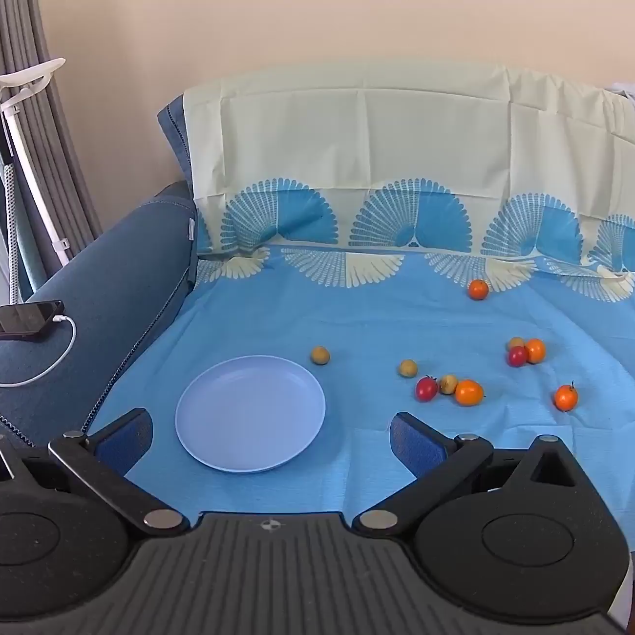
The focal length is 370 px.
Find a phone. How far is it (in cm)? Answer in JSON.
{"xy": [27, 320], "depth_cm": 43.3}
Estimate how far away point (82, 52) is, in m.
0.74
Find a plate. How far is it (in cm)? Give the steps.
Location: (250, 413)
Edges: (176, 414), (324, 414)
Size in pixels = 324 − 176 = 148 px
Real size ≈ 19.4 cm
Depth = focal length × real size / size in pixels = 370 × 19.4 / 148 = 48.5 cm
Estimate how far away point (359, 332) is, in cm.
58.2
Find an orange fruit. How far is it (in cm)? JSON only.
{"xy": [535, 347], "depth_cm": 45.1}
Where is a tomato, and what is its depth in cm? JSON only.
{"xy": [470, 393], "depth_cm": 42.1}
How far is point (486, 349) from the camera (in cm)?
49.9
